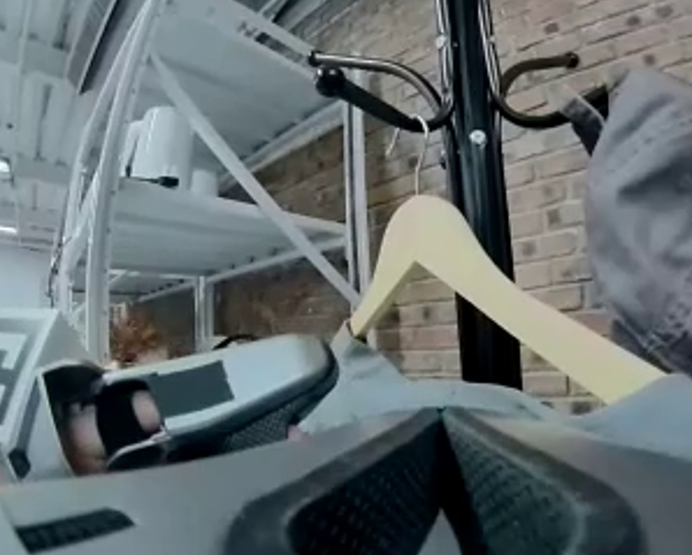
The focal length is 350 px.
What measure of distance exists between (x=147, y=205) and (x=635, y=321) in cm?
77.0

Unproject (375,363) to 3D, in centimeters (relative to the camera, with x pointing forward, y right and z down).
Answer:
(31.8, 2.5, 7.8)

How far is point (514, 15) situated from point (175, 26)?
2.765 ft

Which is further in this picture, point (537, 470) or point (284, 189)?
point (284, 189)

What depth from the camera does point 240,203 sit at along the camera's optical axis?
2.449 feet

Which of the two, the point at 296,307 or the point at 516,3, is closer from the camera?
the point at 516,3

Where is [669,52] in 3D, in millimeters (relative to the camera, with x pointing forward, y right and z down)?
(435, 640, -464)

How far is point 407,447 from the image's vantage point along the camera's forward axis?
8.9 centimetres

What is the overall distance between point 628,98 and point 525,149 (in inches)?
24.25

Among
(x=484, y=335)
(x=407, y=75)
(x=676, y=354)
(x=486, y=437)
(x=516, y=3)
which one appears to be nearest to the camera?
(x=486, y=437)

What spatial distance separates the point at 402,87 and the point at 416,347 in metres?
0.754

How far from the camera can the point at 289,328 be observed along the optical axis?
4.203ft

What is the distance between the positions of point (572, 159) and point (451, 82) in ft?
1.741

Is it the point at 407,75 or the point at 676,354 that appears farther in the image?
the point at 407,75

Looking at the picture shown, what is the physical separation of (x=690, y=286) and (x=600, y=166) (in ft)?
0.277

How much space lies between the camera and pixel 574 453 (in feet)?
0.224

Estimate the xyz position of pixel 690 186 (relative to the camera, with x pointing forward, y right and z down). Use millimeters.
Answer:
(123, 176, -45)

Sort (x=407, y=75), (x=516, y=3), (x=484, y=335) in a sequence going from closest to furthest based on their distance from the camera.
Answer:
(x=484, y=335) → (x=407, y=75) → (x=516, y=3)

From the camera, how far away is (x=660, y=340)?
5.24 inches

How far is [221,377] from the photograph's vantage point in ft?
0.475

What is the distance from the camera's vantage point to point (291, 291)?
4.208 feet

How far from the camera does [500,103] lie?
0.246 metres

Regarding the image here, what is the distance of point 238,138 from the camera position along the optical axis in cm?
128.1
